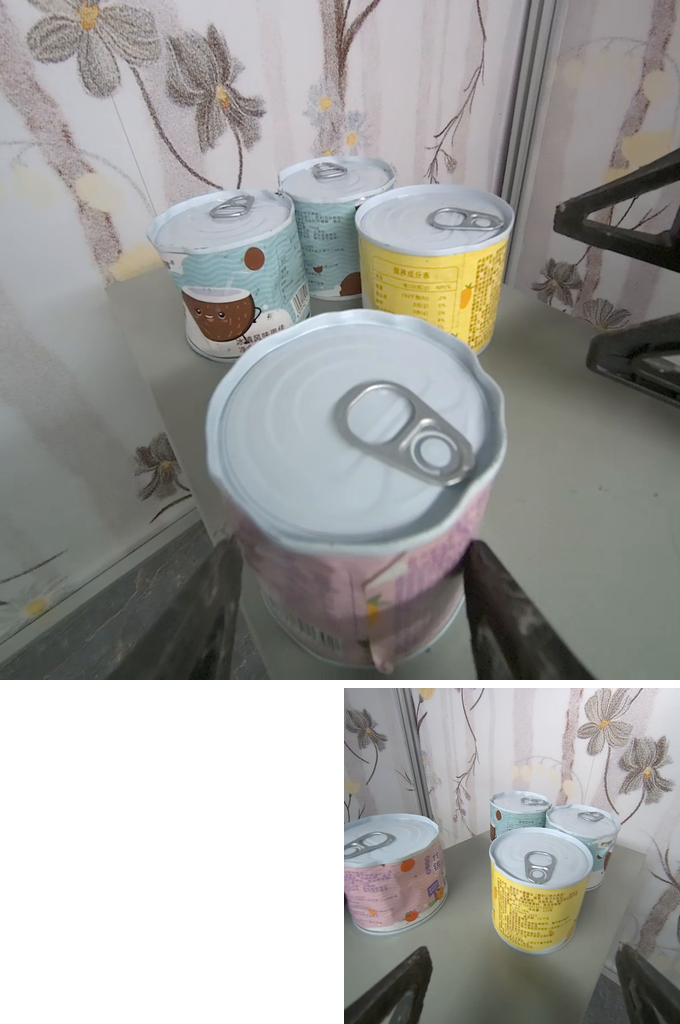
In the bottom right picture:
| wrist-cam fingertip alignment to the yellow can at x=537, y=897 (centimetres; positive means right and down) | (+1.0, -1.2) |
